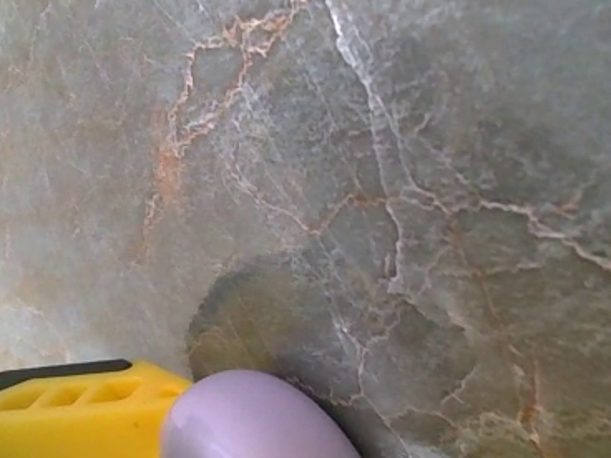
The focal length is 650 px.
Operator: What is the depth value of the spot at x=322, y=312, in metres? No need to be exact.
Robot: about 0.10 meters
Operator: Of the spot at x=381, y=70 and the lilac case located at x=264, y=447, which one is farther from the camera?
Robot: the lilac case located at x=264, y=447
Operator: is the spot at x=309, y=148 further away than 0.06 meters from cam
Robot: yes
Operator: how far away is the spot at x=344, y=68 from the camera in this shot
In metres, please. No need to be exact.
Robot: about 0.08 meters
Operator: Find the depth of the spot at x=600, y=442. In metres, please. No need to be exact.
Robot: about 0.07 meters
